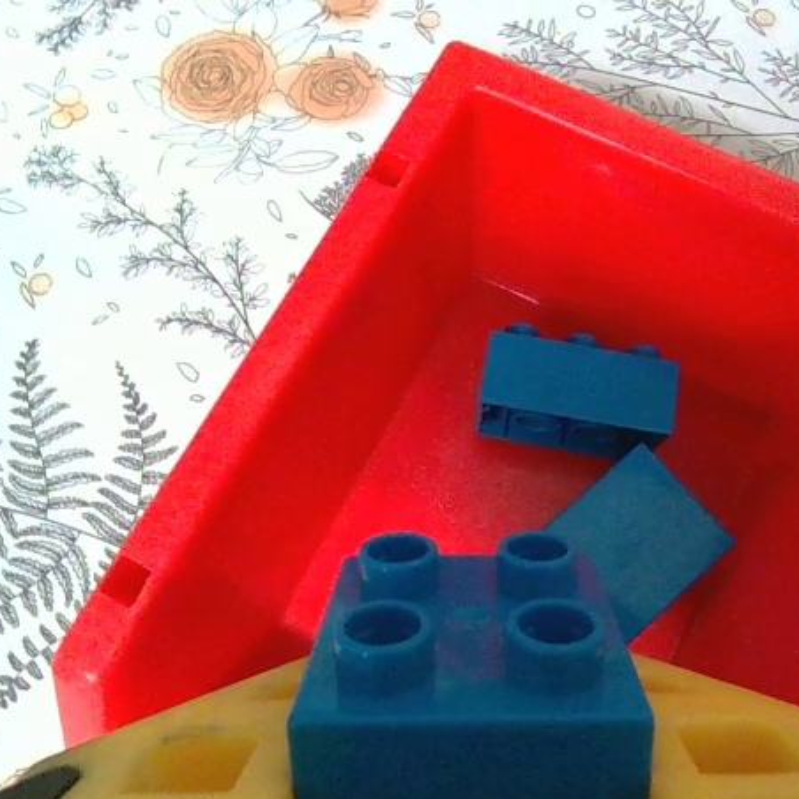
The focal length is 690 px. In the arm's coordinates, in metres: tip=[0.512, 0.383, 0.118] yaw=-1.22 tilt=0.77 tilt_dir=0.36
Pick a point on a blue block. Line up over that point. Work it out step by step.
Blue block: at (472, 715)
Where the gripper would land: (468, 686)
Error right in the image ~ 0.001 m
Error up in the image ~ -0.001 m
Image right, in the arm's axes = (cos(yaw), sin(yaw)) = (cos(-1.22), sin(-1.22)) = (0.344, -0.939)
Image up, in the arm's axes = (-sin(yaw), cos(yaw)) = (0.939, 0.344)
Move = error right * image right + error up * image up = 0.001 * (0.344, -0.939) + (-0.001) * (0.939, 0.344) = (-0.001, -0.001) m
Target = tip + move = (0.512, 0.383) + (-0.001, -0.001) = (0.511, 0.382) m
Distance to move = sqrt((-0.001)**2 + (-0.001)**2) = 0.001 m
Lined up already (within 0.02 m)? 0.001 < 0.02, so yes
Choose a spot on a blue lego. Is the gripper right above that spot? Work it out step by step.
Blue lego: at (578, 396)
Where the gripper would land: (468, 686)
Error right in the image ~ 0.028 m
Error up in the image ~ 0.064 m
Image right, in the arm's axes = (cos(yaw), sin(yaw)) = (cos(-1.22), sin(-1.22)) = (0.344, -0.939)
Image up, in the arm's axes = (-sin(yaw), cos(yaw)) = (0.939, 0.344)
Move = error right * image right + error up * image up = 0.028 * (0.344, -0.939) + 0.064 * (0.939, 0.344) = (0.070, -0.004) m
Target = tip + move = (0.512, 0.383) + (0.070, -0.004) = (0.582, 0.379) m
Distance to move = sqrt(0.070**2 + (-0.004)**2) = 0.070 m
Lined up (within 0.02 m)? 0.070 >= 0.02, so no
